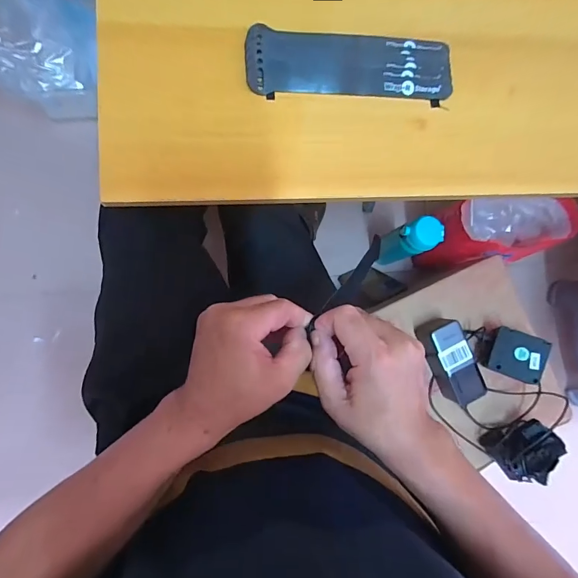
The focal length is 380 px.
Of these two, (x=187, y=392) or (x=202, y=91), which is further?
(x=202, y=91)

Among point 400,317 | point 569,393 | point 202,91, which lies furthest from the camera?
point 569,393

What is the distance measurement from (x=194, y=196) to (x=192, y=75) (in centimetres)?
11.1

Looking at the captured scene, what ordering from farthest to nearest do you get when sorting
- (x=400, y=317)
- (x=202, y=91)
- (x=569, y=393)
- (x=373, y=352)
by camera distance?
(x=569, y=393), (x=400, y=317), (x=202, y=91), (x=373, y=352)

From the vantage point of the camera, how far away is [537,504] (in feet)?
4.29

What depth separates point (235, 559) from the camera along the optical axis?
0.772 ft

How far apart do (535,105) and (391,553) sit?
543mm

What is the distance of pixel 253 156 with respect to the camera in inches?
14.05

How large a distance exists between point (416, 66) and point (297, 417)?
0.37 meters

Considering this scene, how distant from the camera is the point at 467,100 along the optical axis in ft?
1.73

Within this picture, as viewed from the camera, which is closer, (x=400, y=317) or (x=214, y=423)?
(x=214, y=423)

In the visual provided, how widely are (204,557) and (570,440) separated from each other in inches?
55.02

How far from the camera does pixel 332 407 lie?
0.963ft

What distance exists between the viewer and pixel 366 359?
27.6 centimetres

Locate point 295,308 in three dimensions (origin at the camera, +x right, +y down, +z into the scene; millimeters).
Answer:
(5, 16, 310)

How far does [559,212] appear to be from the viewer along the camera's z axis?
718mm

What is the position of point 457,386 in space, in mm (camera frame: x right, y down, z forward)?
(269, 155, 607)

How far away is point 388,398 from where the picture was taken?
0.913ft

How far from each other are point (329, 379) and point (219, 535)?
12.9 centimetres

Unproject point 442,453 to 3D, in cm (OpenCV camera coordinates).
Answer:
(11.8, 12.6, 29.3)

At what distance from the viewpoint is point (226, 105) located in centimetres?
35.3

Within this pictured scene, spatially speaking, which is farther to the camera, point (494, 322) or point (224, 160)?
point (494, 322)

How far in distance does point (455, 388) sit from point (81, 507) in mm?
531
